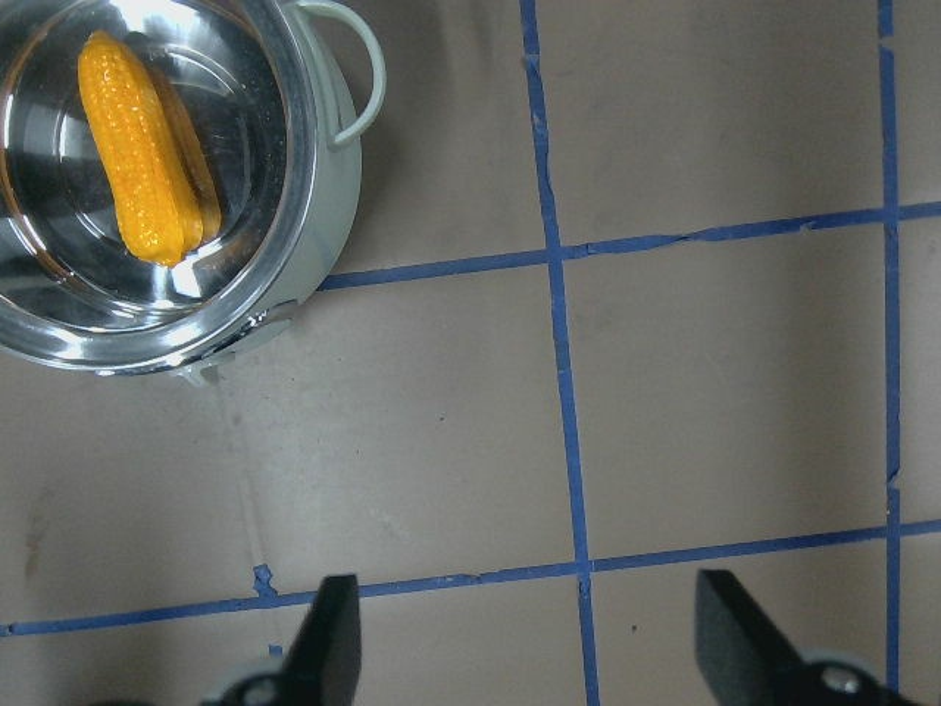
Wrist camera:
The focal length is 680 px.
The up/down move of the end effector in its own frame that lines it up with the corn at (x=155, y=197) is 125 millimeters up.
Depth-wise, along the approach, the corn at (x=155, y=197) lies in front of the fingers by 240 millimeters.
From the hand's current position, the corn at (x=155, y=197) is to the left.
